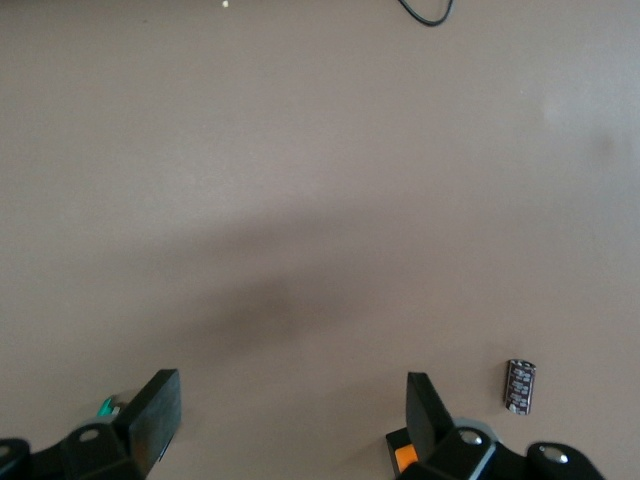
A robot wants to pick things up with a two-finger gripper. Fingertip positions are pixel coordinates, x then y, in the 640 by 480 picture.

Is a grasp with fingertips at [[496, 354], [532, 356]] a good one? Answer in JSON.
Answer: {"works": false, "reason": "slips"}

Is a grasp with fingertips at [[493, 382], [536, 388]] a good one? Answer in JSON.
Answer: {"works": true}

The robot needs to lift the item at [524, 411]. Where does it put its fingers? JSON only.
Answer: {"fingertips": [[492, 387], [537, 381]]}

